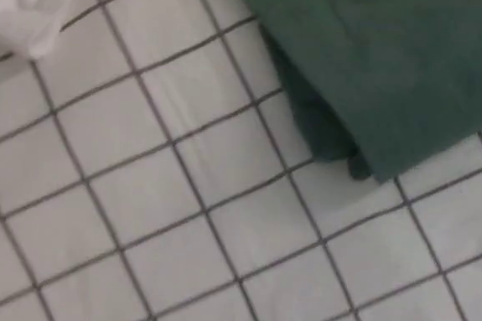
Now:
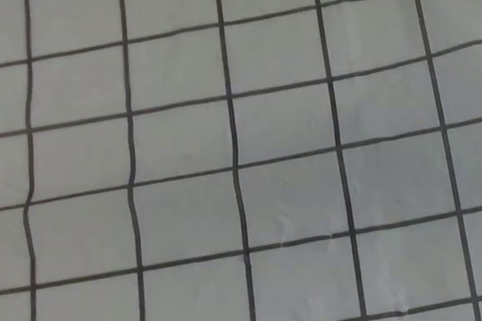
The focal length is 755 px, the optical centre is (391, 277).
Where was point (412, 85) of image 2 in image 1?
[314, 272]
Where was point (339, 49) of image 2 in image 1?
[243, 245]
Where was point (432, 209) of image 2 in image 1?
out of view
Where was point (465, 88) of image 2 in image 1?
[366, 261]
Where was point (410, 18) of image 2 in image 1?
[299, 199]
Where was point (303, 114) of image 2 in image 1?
out of view
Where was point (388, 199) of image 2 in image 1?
out of view
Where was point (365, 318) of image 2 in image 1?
out of view
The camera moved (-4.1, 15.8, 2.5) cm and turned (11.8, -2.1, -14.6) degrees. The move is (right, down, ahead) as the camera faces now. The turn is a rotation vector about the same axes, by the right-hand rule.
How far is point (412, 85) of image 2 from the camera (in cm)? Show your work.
Match in image 1: (314, 272)
Lens distortion: small
With the camera's turn undone = (314, 272) rotated by (-11.8, 2.1, 14.6) degrees = (324, 411)
Shift in y = 411 − 85 = 326 px
Pixels from centre = 411 − 277 = 134 px
Depth = (focal length × move down − pixels from centre × move ahead) / shift = (755 × 15.8 − 134 × 2.5) / 326 = (11929 − 335) / 326 = 11594 / 326 = 35.6 cm
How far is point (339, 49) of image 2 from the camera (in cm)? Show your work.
Match in image 1: (243, 245)
Lens distortion: small
With the camera's turn undone = (243, 245) rotated by (-11.8, 2.1, 14.6) degrees = (263, 367)
Shift in y = 367 − 49 = 318 px
Pixels from centre = 367 − 277 = 90 px
Depth = (focal length × move down − pixels from centre × move ahead) / shift = (755 × 15.8 − 90 × 2.5) / 318 = (11929 − 225) / 318 = 11704 / 318 = 36.8 cm
